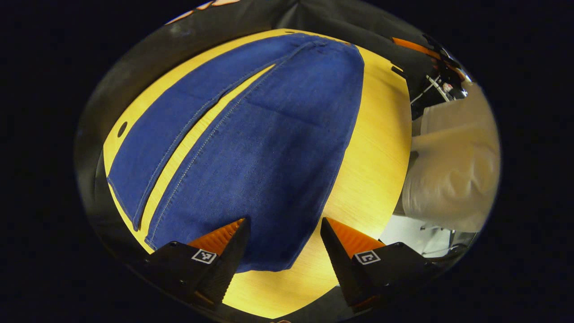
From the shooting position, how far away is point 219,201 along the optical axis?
0.150 metres

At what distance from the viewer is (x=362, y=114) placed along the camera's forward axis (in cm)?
20.0

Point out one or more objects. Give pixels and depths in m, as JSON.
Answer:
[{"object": "jeans", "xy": [264, 148], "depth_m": 0.173}]

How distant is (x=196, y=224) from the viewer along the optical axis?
0.449 ft

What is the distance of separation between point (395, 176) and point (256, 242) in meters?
0.218

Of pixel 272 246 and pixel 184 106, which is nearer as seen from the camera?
pixel 272 246

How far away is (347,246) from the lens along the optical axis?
0.084 m

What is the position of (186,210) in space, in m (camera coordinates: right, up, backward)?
(-0.128, -0.068, -0.142)

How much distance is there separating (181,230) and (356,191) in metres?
0.235

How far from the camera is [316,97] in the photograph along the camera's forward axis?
8.04 inches

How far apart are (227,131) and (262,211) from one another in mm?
127

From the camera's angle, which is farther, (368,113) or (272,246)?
(368,113)

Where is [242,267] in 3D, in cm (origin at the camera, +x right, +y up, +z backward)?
(-5.4, -14.3, -12.5)

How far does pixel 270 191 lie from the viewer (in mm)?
158

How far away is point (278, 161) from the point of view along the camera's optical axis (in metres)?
0.170

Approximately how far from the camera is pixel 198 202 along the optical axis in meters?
0.147

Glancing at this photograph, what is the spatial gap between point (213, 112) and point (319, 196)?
0.206 m
